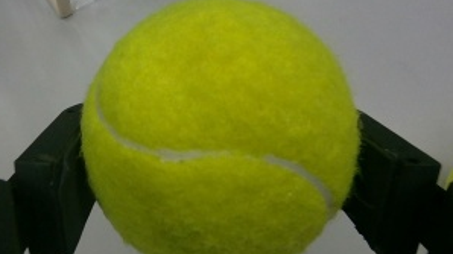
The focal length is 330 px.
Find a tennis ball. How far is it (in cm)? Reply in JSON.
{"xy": [221, 133], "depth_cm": 5.5}
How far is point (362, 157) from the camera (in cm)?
7.8
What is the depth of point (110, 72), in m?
0.065
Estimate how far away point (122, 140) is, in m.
0.060
